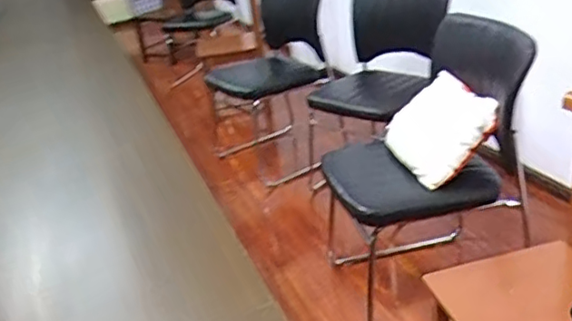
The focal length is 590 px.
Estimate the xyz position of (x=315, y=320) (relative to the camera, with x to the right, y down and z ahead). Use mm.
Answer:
(91, 493, 1802)

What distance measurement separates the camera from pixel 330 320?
5.974 ft

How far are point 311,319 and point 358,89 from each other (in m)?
1.002

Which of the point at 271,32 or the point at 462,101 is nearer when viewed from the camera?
the point at 462,101

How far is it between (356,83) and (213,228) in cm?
116.5

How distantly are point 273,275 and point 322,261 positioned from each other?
25.3 cm

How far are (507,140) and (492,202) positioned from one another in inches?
7.07

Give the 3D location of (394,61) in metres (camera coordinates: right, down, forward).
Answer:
(0.465, -0.426, 2.511)

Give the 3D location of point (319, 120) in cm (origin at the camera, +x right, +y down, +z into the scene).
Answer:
(13.7, -16.7, 242.1)

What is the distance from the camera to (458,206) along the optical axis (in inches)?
60.22

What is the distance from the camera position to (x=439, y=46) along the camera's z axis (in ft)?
5.521

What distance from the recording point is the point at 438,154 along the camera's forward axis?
1.556 m

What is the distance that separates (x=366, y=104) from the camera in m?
2.358

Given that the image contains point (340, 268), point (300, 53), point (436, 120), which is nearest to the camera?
point (436, 120)

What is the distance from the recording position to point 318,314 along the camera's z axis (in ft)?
5.998

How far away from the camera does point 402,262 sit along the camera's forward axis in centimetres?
202.1

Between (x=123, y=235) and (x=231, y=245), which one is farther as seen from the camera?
(x=231, y=245)

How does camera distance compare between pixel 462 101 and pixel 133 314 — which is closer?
pixel 133 314

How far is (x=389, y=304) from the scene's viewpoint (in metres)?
1.962

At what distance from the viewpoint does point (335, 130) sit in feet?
8.212

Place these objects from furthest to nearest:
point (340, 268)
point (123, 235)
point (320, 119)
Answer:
point (320, 119), point (340, 268), point (123, 235)

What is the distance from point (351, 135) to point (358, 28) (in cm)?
46.8

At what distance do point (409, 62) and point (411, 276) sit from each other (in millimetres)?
933
